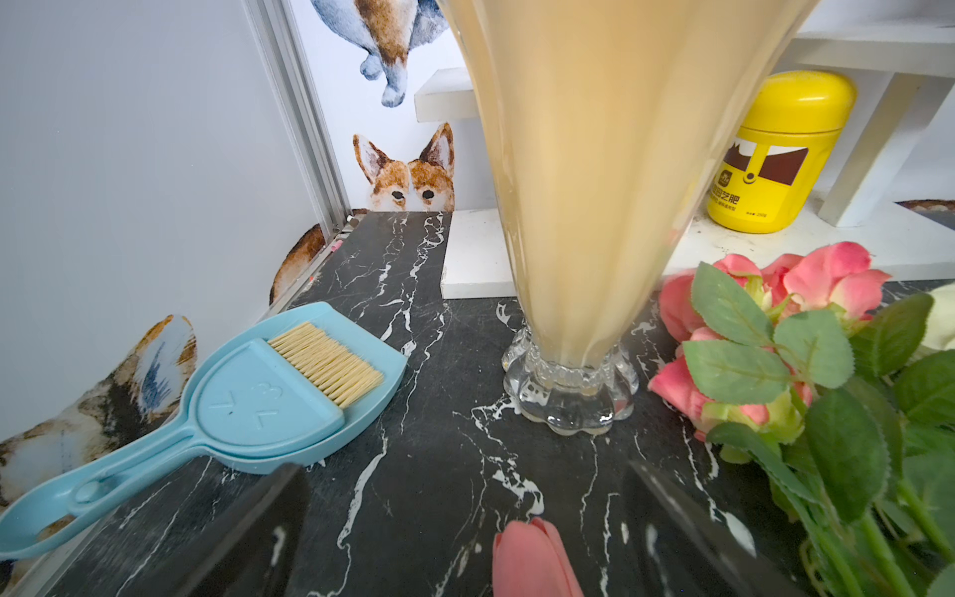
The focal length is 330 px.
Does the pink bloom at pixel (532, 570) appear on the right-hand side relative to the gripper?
Yes

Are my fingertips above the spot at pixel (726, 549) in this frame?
Yes

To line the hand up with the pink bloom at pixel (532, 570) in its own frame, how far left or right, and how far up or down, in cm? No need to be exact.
3 to the right, then 7 down

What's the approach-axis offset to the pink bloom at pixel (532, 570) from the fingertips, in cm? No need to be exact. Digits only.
1

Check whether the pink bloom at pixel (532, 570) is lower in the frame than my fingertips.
Yes

